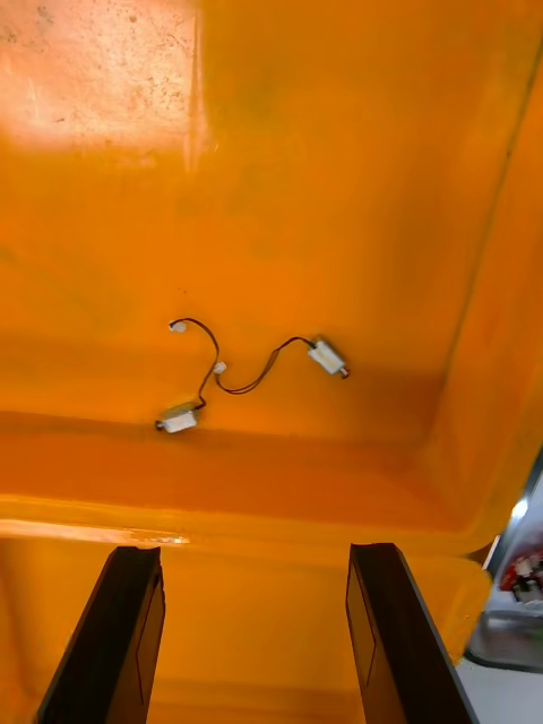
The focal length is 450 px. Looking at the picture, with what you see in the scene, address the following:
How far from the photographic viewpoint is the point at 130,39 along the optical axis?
7.70 inches

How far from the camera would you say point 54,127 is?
0.691 ft

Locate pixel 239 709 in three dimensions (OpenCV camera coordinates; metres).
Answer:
(-0.020, 0.328, 0.402)

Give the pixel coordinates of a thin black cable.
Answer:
[267, 371]

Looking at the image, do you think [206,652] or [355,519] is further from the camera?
[206,652]

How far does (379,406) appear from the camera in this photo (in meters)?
0.270

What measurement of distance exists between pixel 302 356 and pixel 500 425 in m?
0.107

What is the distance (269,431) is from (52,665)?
0.312m

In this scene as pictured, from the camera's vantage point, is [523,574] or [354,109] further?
[523,574]

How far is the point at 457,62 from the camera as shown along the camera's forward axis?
19.7 centimetres

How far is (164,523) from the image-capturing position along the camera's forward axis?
227mm

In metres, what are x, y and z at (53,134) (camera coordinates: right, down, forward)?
(-0.100, -0.105, 0.212)

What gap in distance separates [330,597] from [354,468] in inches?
5.62

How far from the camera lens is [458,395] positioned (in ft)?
0.812

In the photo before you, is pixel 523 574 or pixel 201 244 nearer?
pixel 201 244

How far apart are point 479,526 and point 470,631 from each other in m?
0.084

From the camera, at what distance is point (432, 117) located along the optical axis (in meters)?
0.206

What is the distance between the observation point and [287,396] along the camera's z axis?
10.59 inches
